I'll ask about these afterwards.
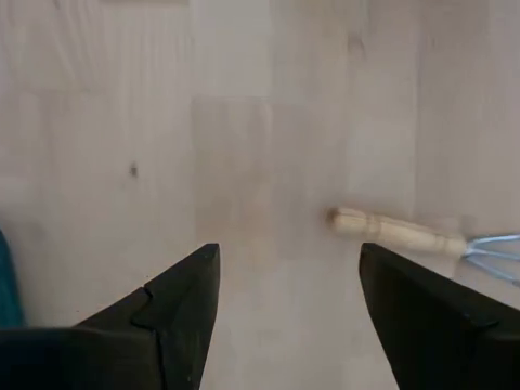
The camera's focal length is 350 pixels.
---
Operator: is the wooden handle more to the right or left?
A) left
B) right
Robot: B) right
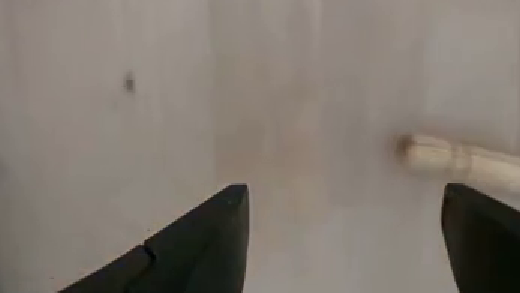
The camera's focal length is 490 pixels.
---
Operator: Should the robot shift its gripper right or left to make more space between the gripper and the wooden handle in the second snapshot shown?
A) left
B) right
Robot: A) left
